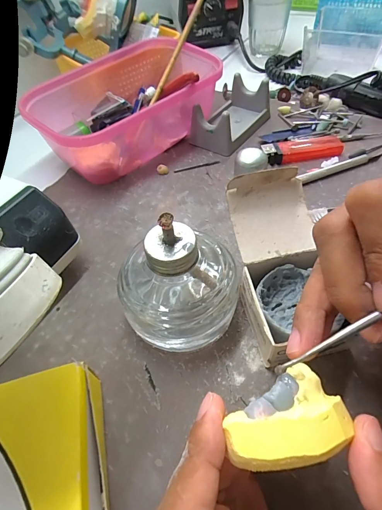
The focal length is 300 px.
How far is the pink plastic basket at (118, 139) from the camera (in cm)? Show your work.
Edges: (50, 147), (221, 60)
Physical span ≈ 20.5 cm
Span in the image = sqrt((221 - 50)^2 + (147 - 60)^2) = 192 px
Distance from the camera = focal length * physical span / span in the image = 300 * 20.5 / 192 = 32.0 cm
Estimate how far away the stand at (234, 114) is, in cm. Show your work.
Edges: (196, 146), (267, 78)
Physical span ≈ 10.8 cm
Span in the image = sqrt((267 - 196)^2 + (146 - 78)^2) = 98 px
Distance from the camera = focal length * physical span / span in the image = 300 * 10.8 / 98 = 33.1 cm
